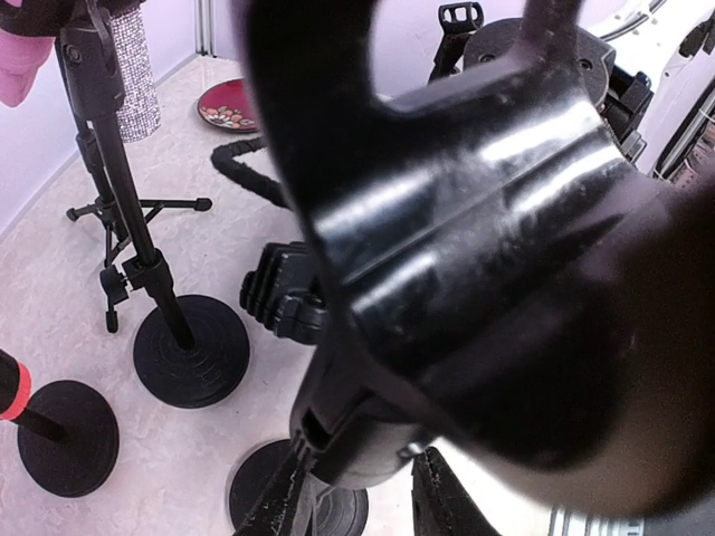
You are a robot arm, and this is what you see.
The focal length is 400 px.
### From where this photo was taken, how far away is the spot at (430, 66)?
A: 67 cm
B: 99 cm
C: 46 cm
A

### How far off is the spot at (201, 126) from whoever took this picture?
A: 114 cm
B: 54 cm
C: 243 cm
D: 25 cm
B

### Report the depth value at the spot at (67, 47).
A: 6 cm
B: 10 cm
B

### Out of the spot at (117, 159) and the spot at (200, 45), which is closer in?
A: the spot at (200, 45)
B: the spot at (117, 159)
B

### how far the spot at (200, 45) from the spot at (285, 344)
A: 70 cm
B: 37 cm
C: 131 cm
A

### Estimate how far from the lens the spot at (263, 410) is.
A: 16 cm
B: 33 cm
B

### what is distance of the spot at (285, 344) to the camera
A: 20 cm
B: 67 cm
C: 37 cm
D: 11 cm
C

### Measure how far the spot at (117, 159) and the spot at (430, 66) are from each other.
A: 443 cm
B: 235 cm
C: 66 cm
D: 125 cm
C

